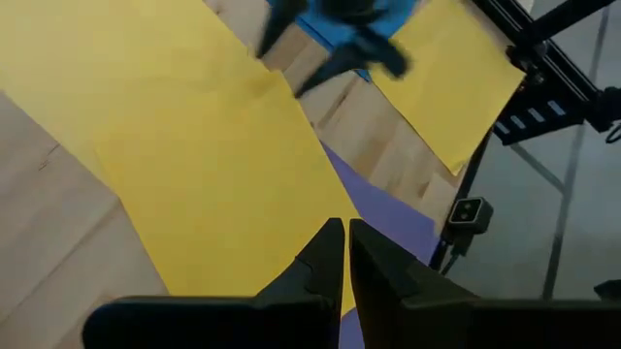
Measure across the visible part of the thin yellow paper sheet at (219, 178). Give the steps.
Real span ≈ 23.2 cm
Opposite edges: (134, 224), (311, 129)
Span in pixels = √((311 − 134)² + (224 − 129)²) = 201 px
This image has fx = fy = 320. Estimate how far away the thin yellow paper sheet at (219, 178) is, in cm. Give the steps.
Depth = focal length × real span ÷ span in pixels = 320 × 23.2 ÷ 201 = 36.9 cm
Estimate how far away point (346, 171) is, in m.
0.421
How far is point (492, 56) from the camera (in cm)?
59.8
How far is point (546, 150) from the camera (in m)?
1.932
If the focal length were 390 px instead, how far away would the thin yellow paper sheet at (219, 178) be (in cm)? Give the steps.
Depth = focal length × real span ÷ span in pixels = 390 × 23.2 ÷ 201 = 45.0 cm
